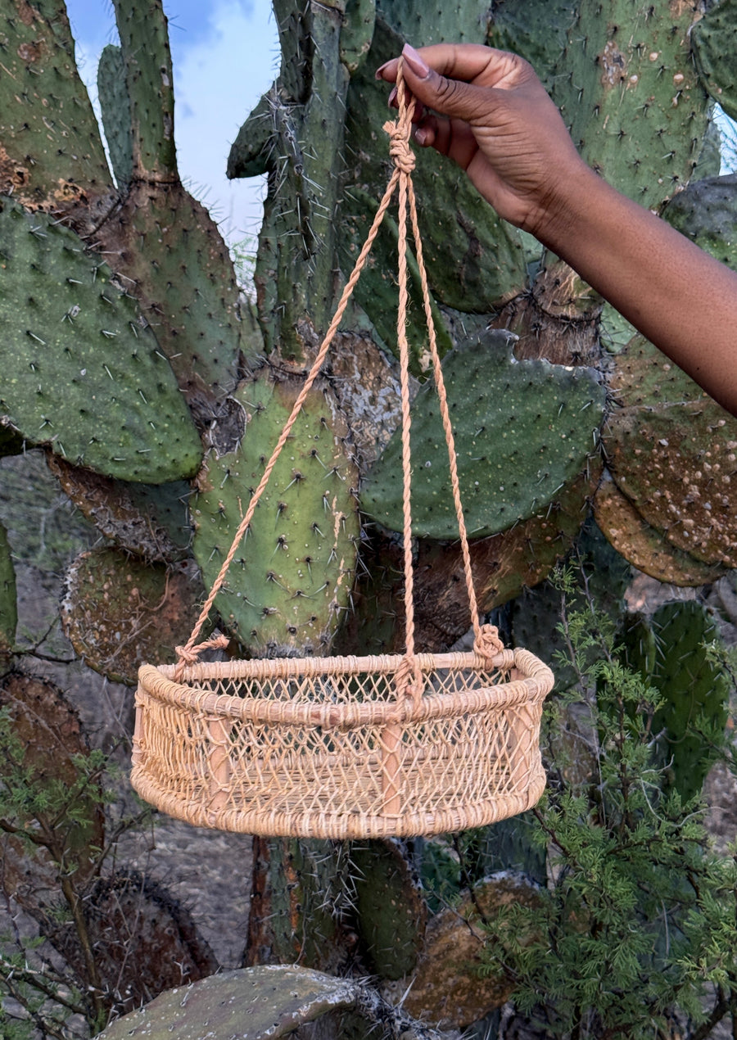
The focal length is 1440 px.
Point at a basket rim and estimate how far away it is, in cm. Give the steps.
Position in the image: (359, 711)
Endpoints: (137, 694), (552, 685)
Size in the image = √((552 - 137)² + (694 - 685)²) = 415 px
Real size ≈ 30.0 cm
Depth = focal length × real size / size in the image = 1440 × 30.0 / 415 = 104.1 cm
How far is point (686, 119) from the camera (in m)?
1.496
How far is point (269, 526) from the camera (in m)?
1.393
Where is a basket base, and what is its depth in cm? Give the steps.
Position in the image: (343, 821)
Endpoints: (146, 800), (540, 797)
Size in the image = √((540 - 146)² + (800 - 797)²) = 394 px
Real size ≈ 27.5 cm
Depth = focal length × real size / size in the image = 1440 × 27.5 / 394 = 100.5 cm
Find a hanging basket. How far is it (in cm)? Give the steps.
Position in the image: (350, 704)
Endpoints: (318, 834), (401, 80)
Size in the image = √((401 - 318)² + (834 - 80)²) = 759 px
Real size ≈ 56.6 cm
Depth = focal length × real size / size in the image = 1440 × 56.6 / 759 = 107.4 cm
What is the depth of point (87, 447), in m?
1.446
